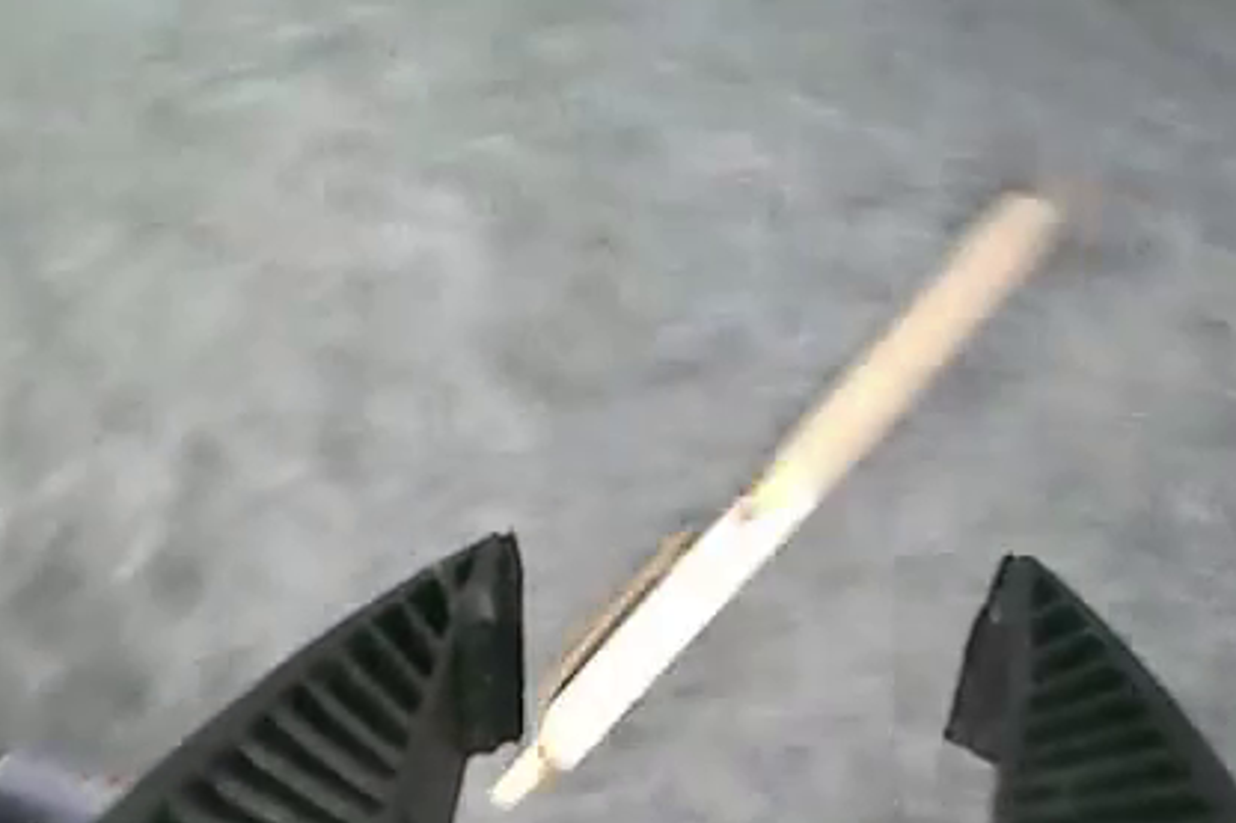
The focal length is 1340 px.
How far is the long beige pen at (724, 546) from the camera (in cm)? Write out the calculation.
Real size: about 14.6 cm
Opposite edges: (491, 796), (1051, 197)
Size in the image = sqrt((1051 - 491)^2 + (796 - 197)^2) = 820 px
Distance from the camera = focal length * real size / size in the image = 1340 * 14.6 / 820 = 23.9 cm
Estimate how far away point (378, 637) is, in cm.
11.7
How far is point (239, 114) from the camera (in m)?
0.253
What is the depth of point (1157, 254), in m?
0.225
